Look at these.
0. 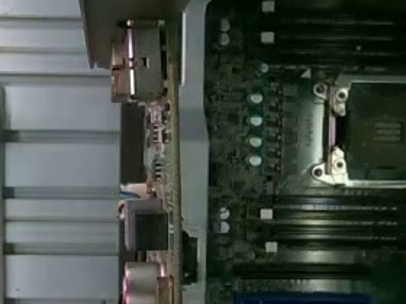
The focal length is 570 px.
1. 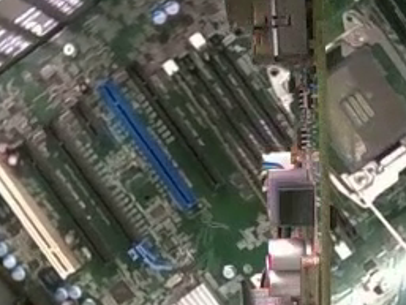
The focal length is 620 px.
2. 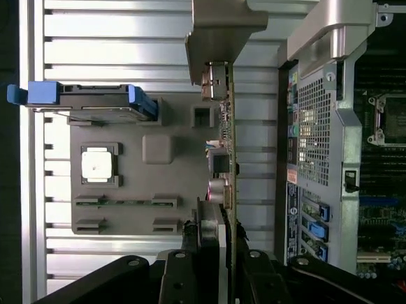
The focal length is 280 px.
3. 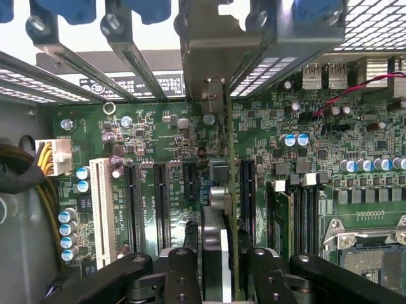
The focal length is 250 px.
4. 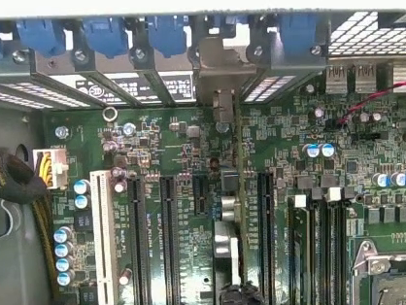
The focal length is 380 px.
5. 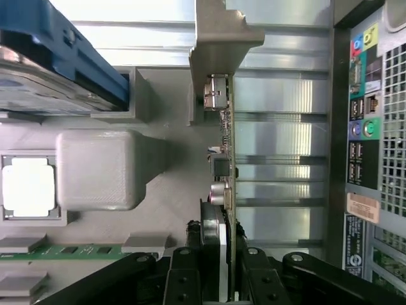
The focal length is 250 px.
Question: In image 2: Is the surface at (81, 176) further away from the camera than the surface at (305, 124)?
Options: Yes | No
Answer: Yes

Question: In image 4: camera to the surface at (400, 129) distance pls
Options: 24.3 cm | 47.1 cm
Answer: 24.3 cm

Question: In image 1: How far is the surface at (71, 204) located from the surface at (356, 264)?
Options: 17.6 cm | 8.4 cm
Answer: 17.6 cm

